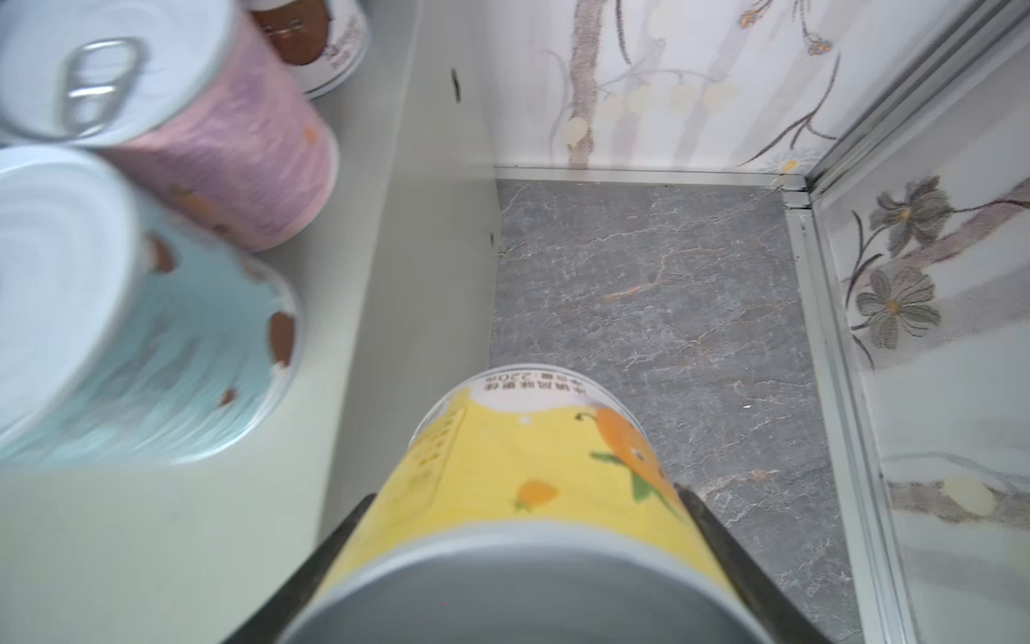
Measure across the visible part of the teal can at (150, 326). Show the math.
Physical span ≈ 7.2 cm
Edge pixels: (150, 196), (150, 461)
Span in the image = 461 - 196 = 265 px
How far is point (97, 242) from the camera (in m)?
0.086
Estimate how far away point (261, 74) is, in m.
0.118
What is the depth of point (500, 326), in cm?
50.3
